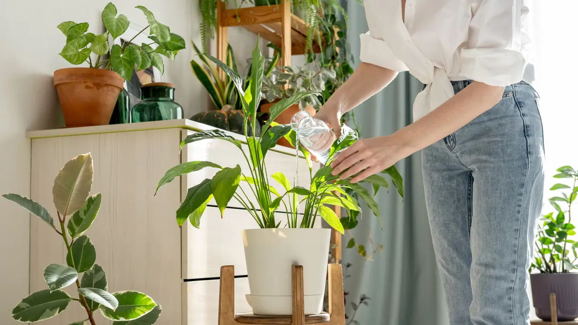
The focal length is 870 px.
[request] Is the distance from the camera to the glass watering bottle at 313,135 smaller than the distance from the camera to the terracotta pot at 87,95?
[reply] yes
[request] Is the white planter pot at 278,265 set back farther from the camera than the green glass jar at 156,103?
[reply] no
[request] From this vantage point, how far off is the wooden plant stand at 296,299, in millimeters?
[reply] approximately 2180 mm
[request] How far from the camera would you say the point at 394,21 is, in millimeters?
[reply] approximately 2263 mm
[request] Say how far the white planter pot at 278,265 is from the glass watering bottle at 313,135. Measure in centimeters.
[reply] approximately 35.1 cm
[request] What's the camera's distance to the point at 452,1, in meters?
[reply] approximately 2.131 m
